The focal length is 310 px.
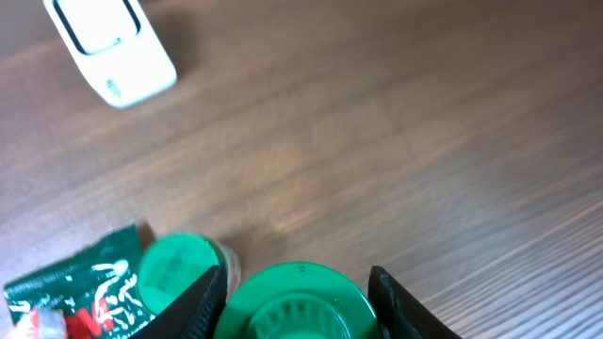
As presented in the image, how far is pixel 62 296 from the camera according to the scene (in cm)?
29.4

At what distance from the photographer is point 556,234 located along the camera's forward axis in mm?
314

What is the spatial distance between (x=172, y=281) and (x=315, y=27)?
352 mm

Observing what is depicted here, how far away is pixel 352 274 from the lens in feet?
1.007

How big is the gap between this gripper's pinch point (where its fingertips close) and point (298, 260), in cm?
22.6

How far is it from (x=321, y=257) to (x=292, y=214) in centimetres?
5.4

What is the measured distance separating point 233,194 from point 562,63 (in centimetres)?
43.9

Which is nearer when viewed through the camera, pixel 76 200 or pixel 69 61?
pixel 76 200

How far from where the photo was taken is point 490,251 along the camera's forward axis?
31.0cm

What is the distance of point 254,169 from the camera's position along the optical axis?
13.66 inches

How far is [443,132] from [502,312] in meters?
0.194

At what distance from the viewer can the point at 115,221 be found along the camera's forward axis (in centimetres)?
33.2

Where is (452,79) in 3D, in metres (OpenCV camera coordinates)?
(0.193, -0.112, 0.380)

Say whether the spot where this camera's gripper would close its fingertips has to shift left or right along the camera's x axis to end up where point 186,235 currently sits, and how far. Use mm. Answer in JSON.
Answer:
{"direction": "left", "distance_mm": 89}

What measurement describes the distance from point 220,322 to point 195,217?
0.270 m

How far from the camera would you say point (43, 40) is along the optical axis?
41.8 centimetres

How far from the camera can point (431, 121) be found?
36.1 centimetres

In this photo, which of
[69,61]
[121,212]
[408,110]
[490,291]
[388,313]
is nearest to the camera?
[388,313]

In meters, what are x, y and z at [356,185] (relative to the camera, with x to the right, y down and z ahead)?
(0.064, 0.019, 0.338)

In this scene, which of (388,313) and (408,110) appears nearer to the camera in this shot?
(388,313)

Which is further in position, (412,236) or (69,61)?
(69,61)

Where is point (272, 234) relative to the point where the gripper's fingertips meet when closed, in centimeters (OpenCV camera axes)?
(-2.7, 3.5, 22.7)

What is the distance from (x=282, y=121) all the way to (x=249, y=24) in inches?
6.26

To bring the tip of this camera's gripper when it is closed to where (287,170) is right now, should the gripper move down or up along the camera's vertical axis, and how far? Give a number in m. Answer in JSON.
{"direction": "up", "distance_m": 0.032}

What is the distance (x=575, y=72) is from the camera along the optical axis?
1.240ft

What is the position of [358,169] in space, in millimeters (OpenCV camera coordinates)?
(67, 1, 343)

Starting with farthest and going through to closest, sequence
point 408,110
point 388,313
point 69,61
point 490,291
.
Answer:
1. point 69,61
2. point 408,110
3. point 490,291
4. point 388,313
